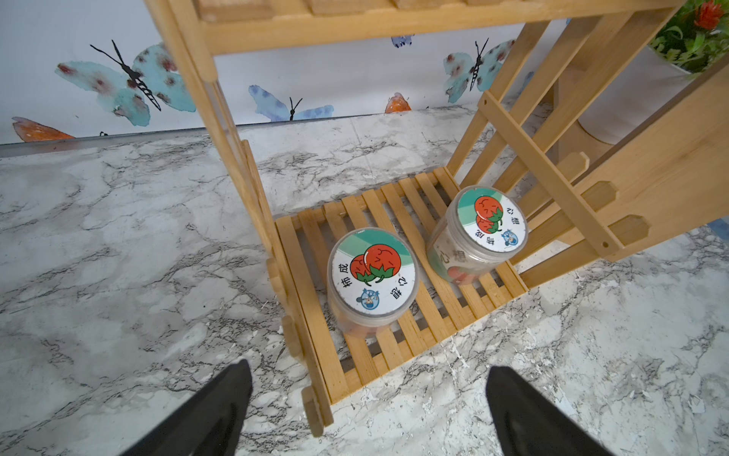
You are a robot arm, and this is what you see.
what is distance of the jar located at <479, 235> to the camera
Relative to the camera, the jar located at <479, 235> sits at a depth of 257 mm.
what length is the jar located at <479, 235>
In the real world, the longest dimension of the jar located at <479, 235> is about 111 mm.
